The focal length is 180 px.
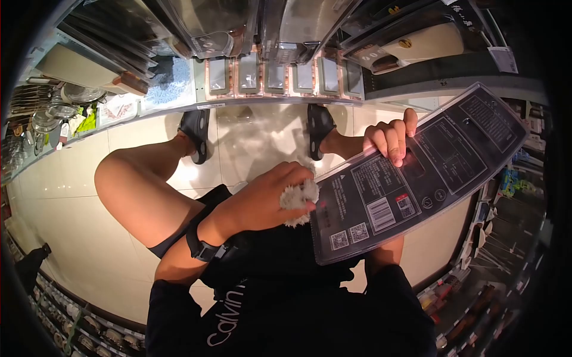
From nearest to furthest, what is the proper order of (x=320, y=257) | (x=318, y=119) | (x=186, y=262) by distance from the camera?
(x=320, y=257), (x=186, y=262), (x=318, y=119)

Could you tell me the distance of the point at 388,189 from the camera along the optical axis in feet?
0.633

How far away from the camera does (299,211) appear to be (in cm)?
23.0

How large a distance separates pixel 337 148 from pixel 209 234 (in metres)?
0.551

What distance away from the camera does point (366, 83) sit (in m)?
0.742

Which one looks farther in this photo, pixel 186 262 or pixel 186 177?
pixel 186 177

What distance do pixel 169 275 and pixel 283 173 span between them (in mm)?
255

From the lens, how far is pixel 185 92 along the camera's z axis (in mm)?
475

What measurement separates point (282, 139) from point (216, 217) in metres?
0.554

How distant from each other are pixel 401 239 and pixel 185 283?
41.7 centimetres

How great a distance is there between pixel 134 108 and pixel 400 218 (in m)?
0.737

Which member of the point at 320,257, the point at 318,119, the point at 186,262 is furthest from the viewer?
the point at 318,119

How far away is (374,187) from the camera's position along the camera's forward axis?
207 mm

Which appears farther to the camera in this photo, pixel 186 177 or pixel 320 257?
pixel 186 177

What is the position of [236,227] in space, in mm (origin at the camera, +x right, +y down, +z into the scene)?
(-57, 67, 239)

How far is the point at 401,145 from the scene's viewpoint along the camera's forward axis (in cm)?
19.5

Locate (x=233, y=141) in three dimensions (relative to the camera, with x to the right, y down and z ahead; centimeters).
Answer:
(-17.9, -14.6, 71.5)

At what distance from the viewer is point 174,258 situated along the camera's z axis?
9.81 inches

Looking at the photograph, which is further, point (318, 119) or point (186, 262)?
point (318, 119)

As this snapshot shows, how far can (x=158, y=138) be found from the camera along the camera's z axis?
64.4cm

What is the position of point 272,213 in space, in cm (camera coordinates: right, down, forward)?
(-0.6, 4.6, 23.4)

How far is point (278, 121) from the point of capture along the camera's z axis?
725mm

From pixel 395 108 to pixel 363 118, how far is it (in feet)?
0.576
